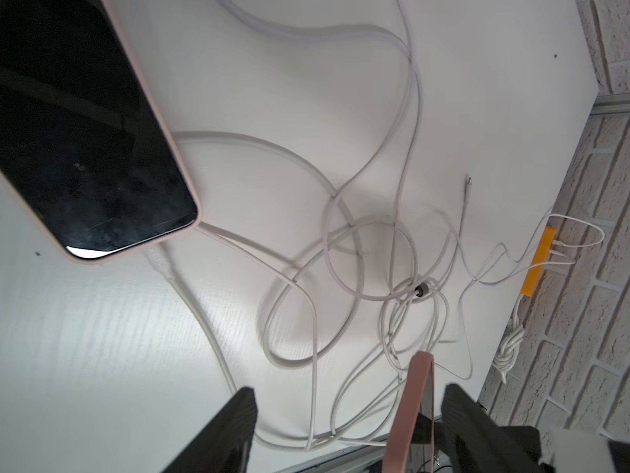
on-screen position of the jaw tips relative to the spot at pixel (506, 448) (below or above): Above
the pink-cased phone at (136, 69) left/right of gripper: Left
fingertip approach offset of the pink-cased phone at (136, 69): 11.0 cm
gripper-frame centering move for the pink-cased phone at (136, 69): 12.1 cm left, 10.2 cm up
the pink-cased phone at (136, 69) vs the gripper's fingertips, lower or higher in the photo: Higher
